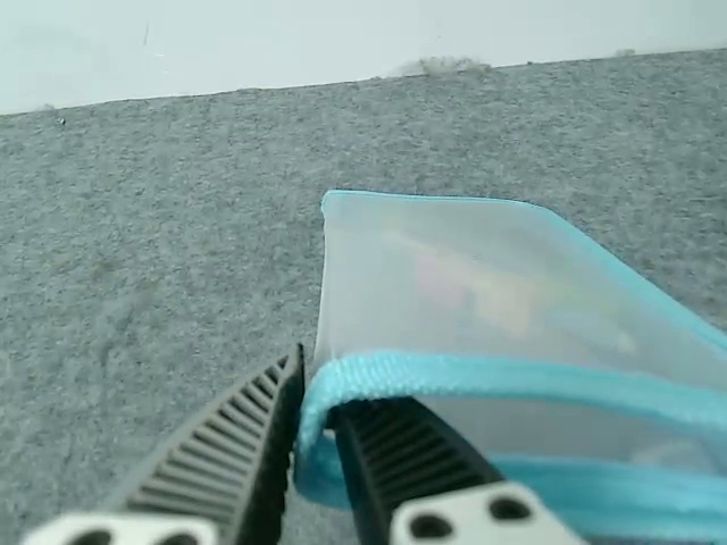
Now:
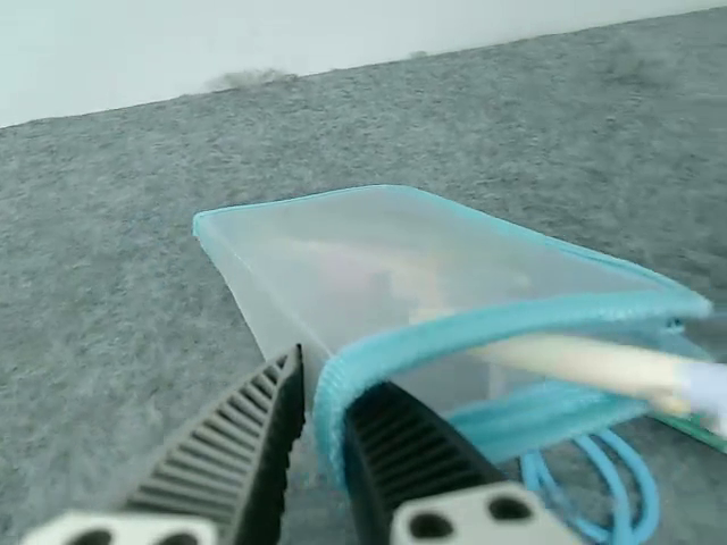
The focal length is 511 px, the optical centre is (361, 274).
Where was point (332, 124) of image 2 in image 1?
[525, 119]
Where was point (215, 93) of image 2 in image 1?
[406, 78]
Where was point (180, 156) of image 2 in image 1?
[370, 136]
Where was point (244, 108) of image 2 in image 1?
[435, 95]
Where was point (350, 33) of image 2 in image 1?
[554, 26]
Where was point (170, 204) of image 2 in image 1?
[360, 182]
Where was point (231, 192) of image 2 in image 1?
[419, 177]
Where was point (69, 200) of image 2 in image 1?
[270, 166]
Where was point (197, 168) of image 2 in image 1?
[387, 150]
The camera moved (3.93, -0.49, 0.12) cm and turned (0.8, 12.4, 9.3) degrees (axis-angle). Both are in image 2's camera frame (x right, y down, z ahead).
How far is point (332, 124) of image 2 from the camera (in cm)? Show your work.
In image 1: (525, 119)
Lens distortion: small
With the camera's turn undone = (525, 119) rotated by (-0.8, -12.4, -9.3) degrees = (384, 118)
Parallax in x = 384 - 332 = 52 px
Pixels from centre = 384 - 361 = 23 px
Depth = (focal length * move right - pixels from centre * move ahead) / parallax = (511 * 3.93 - 23 * 0.12) / 52 = (2008.23 - 2.76) / 52 = 2005.47 / 52 = 38.6 cm
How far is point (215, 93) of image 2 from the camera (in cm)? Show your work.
In image 1: (406, 78)
Lens distortion: small
With the camera's turn undone = (406, 78) rotated by (-0.8, -12.4, -9.3) degrees = (263, 88)
Parallax in x = 263 - 215 = 48 px
Pixels from centre = 263 - 361 = -98 px
Depth = (focal length * move right - pixels from centre * move ahead) / parallax = (511 * 3.93 - (-98) * 0.12) / 48 = (2008.23 - (-11.76)) / 48 = 2019.99 / 48 = 42.1 cm
